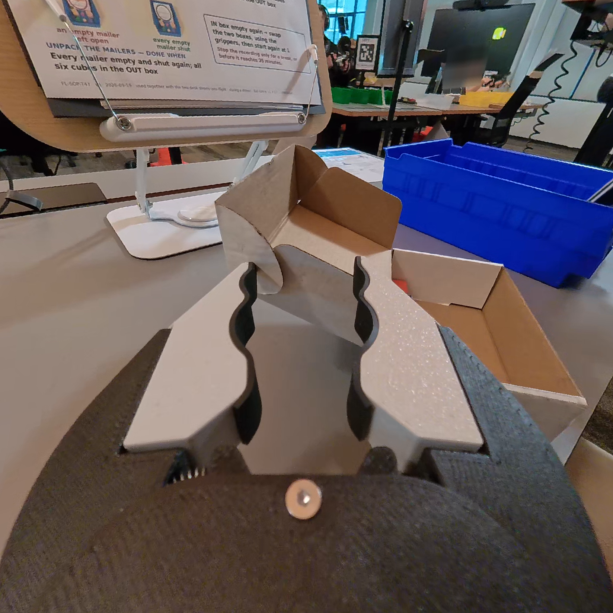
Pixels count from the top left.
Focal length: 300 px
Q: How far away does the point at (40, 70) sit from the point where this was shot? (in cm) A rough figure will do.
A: 22 centimetres
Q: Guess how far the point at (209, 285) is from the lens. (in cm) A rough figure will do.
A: 31 centimetres
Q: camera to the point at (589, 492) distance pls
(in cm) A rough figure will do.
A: 26 centimetres
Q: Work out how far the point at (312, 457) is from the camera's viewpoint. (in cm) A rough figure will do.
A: 19 centimetres
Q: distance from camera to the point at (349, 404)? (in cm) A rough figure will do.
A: 8 centimetres
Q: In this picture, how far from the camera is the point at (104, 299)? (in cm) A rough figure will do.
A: 29 centimetres
